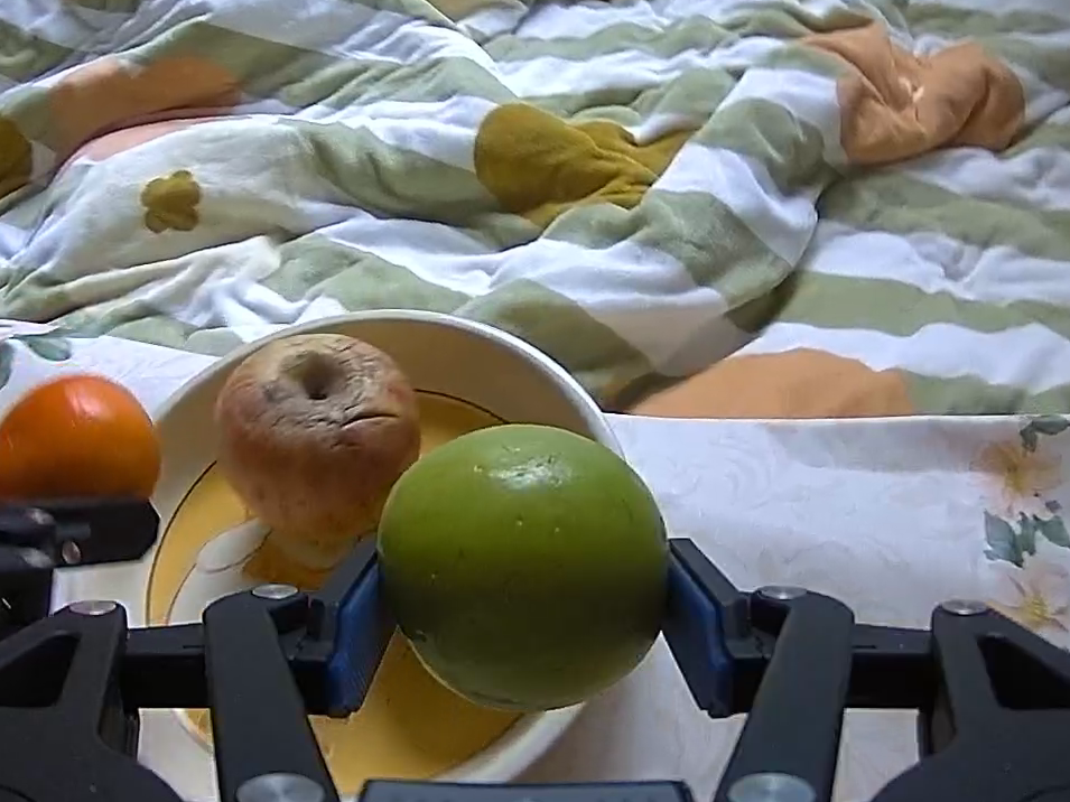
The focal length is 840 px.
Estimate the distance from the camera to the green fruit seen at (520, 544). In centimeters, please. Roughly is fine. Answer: about 11 cm
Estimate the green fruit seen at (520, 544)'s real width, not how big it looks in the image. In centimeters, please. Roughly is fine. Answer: about 4 cm
